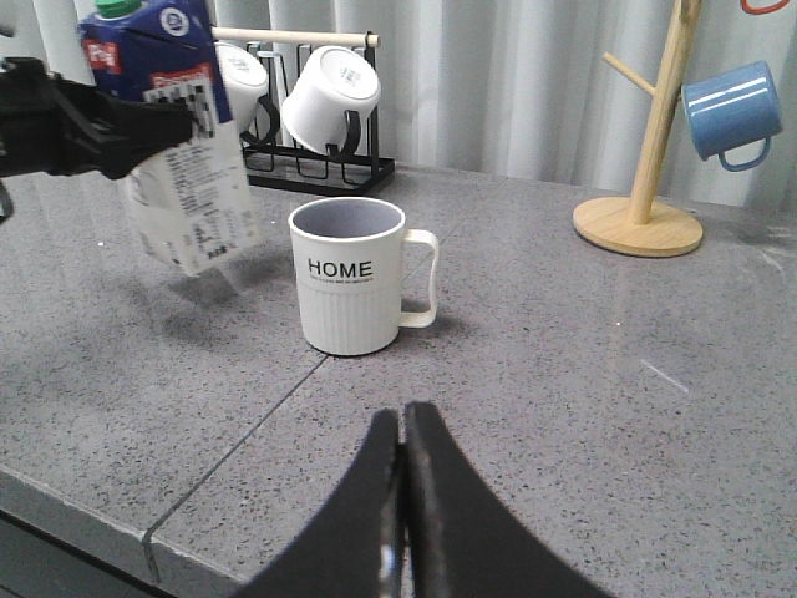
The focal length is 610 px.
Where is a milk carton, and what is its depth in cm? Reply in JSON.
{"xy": [151, 52], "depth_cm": 40.3}
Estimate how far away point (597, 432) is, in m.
0.382
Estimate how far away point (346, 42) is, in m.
0.691
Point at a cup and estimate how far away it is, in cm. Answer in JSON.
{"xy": [336, 254], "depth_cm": 40.5}
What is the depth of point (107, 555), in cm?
33.7
